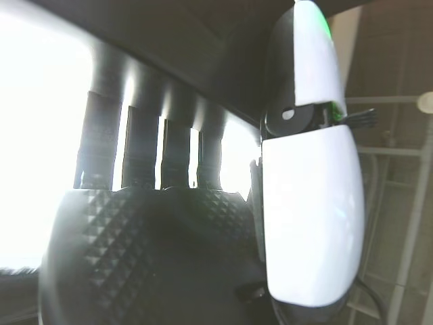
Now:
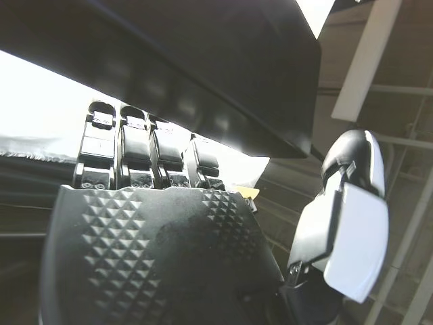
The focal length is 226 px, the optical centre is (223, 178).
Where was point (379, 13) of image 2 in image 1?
[340, 29]
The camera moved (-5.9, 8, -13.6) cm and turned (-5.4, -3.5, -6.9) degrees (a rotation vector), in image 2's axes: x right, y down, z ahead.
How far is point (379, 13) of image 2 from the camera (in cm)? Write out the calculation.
Match in image 1: (340, 29)
Lens distortion: too large to triangulate
Estimated depth ≈ 161.3 cm
